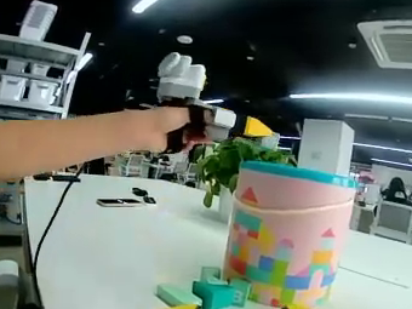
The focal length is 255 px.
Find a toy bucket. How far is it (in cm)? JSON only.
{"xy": [284, 250], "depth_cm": 33.8}
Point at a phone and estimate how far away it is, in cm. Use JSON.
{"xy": [121, 201], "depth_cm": 87.3}
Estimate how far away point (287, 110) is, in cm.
533.6
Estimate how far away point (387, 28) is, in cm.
164.4
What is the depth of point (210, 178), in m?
0.868
